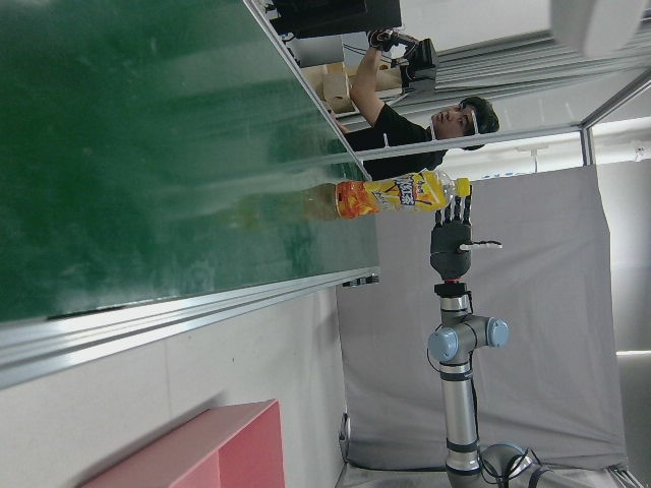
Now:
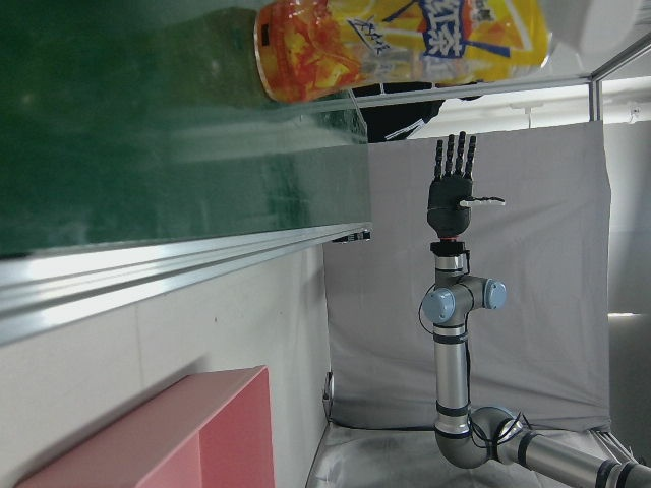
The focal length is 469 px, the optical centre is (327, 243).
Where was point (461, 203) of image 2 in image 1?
[461, 247]
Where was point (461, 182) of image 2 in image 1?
[460, 227]
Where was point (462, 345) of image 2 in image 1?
[467, 382]
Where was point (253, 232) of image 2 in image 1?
[258, 283]
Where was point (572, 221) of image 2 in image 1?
[573, 260]
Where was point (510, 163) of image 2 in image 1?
[510, 206]
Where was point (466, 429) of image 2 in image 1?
[476, 465]
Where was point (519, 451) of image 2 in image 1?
[529, 487]
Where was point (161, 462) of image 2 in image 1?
[187, 471]
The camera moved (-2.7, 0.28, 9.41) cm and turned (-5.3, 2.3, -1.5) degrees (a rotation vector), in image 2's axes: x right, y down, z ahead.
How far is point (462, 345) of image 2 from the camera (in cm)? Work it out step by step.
Match in image 1: (467, 382)
Lens distortion: small
With the camera's turn undone = (467, 382) rotated by (5.3, -2.3, 1.5) degrees = (441, 338)
Parallax in x = 441 − 462 = -21 px
Pixels from centre = 441 − 327 = 114 px
Depth = (focal length × move right − pixels from centre × move ahead) ÷ parallax = (469 × (-2.7) − 114 × 9.41) ÷ (-21) = (-1266.3 − 1072.74) ÷ (-21) = -2339.04 ÷ (-21) = 111.4 cm
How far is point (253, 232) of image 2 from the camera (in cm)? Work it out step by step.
Match in image 1: (258, 283)
Lens distortion: small
With the camera's turn undone = (258, 283) rotated by (5.3, -2.3, 1.5) degrees = (238, 238)
Parallax in x = 238 − 253 = -15 px
Pixels from centre = 238 − 327 = -89 px
Depth = (focal length × move right − pixels from centre × move ahead) ÷ parallax = (469 × (-2.7) − (-89) × 9.41) ÷ (-15) = (-1266.3 − (-837.49)) ÷ (-15) = -428.81 ÷ (-15) = 28.6 cm
